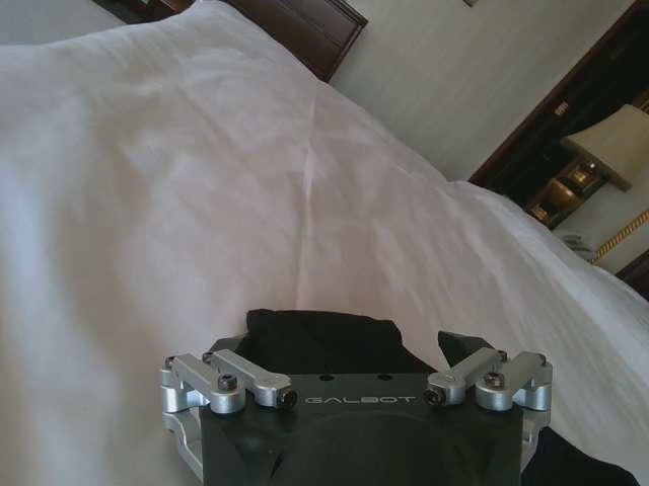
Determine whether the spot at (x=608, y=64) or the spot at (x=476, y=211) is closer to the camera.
spot at (x=476, y=211)

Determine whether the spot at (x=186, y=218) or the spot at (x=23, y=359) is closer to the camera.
spot at (x=23, y=359)

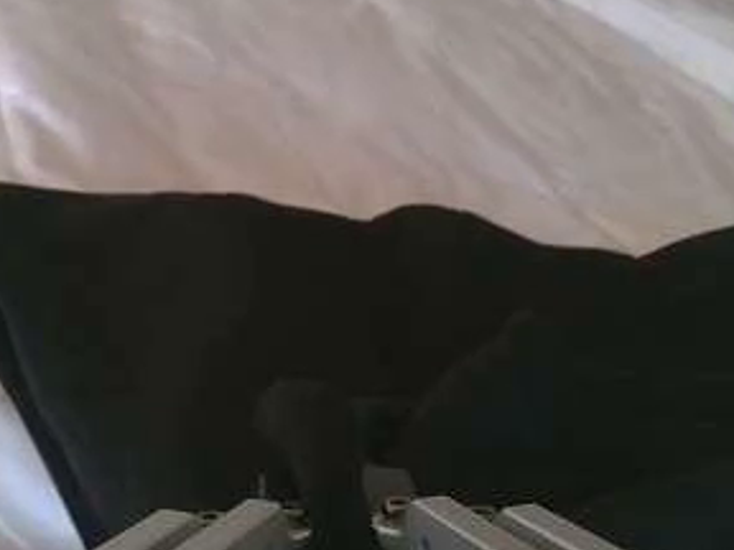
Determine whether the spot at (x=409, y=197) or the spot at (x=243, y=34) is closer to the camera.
spot at (x=409, y=197)

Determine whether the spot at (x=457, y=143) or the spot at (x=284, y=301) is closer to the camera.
spot at (x=284, y=301)

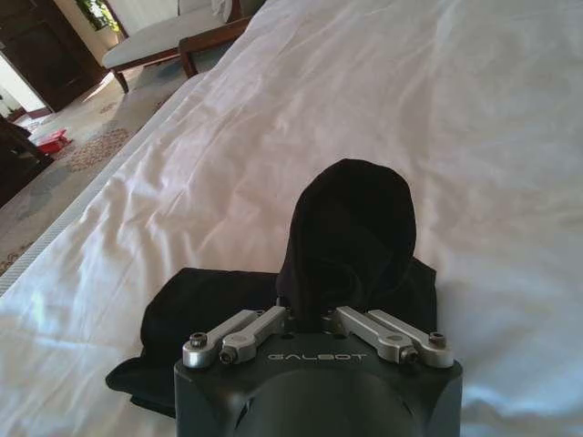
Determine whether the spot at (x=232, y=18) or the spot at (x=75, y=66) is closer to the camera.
spot at (x=232, y=18)

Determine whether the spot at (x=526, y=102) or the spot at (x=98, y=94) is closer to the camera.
spot at (x=526, y=102)

